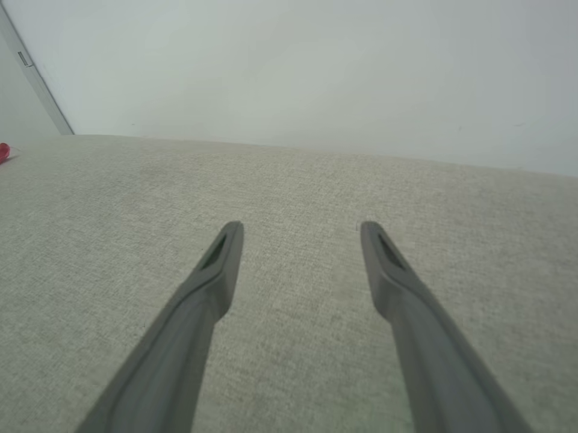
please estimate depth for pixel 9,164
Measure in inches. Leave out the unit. 15.4
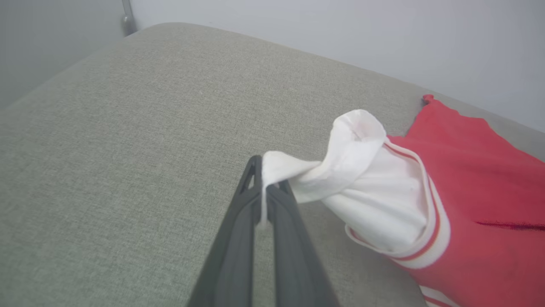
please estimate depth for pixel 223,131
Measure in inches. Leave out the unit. 8.7
